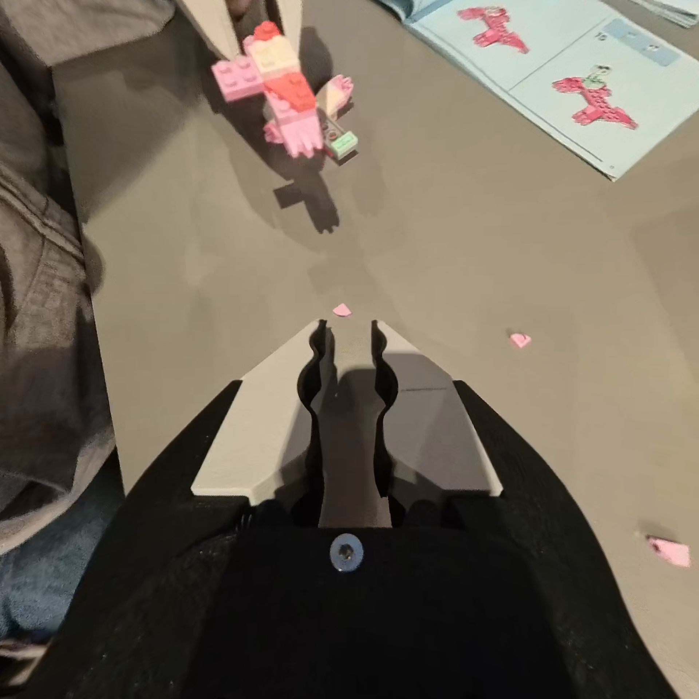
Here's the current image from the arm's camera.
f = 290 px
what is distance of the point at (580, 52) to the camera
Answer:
8.4 in.
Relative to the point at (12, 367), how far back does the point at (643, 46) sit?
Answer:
2.4 in.
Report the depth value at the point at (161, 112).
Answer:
8.4 in.
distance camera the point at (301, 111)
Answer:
4.6 in.
